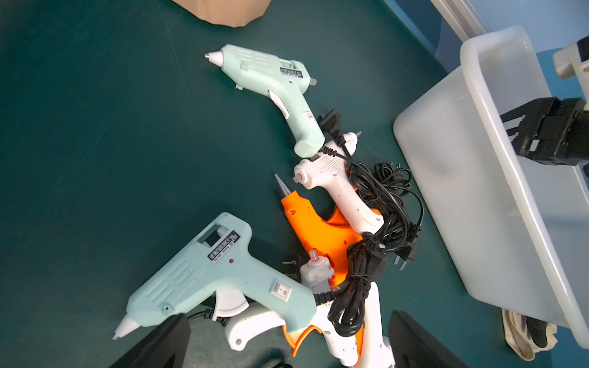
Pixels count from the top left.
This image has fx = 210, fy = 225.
wrist frame vert delta from the tool axis to the white glue gun @ (322, 171) (mm): up by 13
finger-to-solid orange glue gun @ (330, 236) gap (mm): 125
forward reach from fingertips to the white glue gun @ (322, 171) (mm): 143
the white glue gun @ (322, 171) left/right from fingers (mm): right by 33
